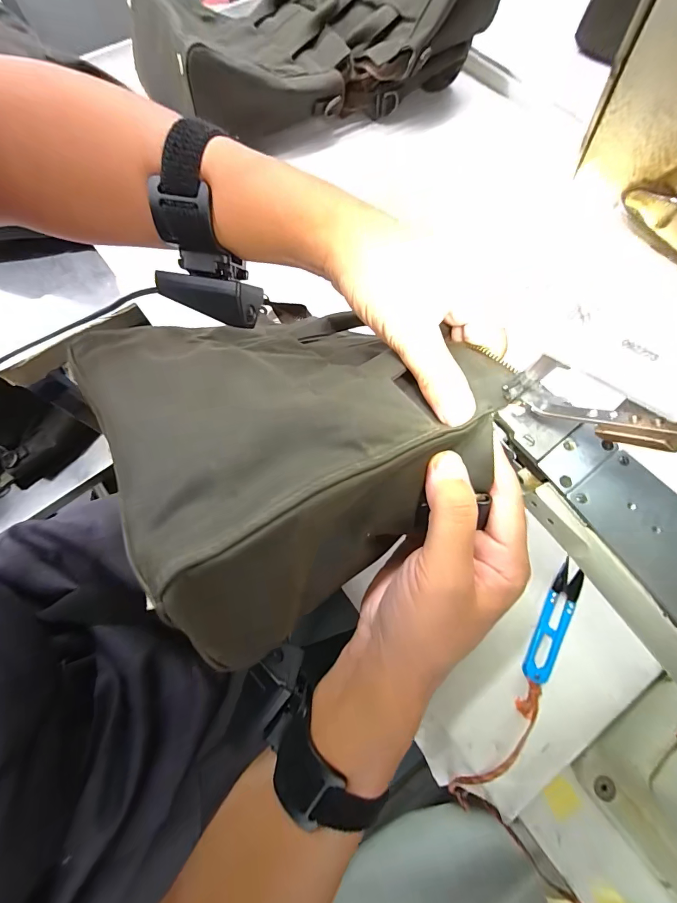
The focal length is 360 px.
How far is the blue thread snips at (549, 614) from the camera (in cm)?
28.7
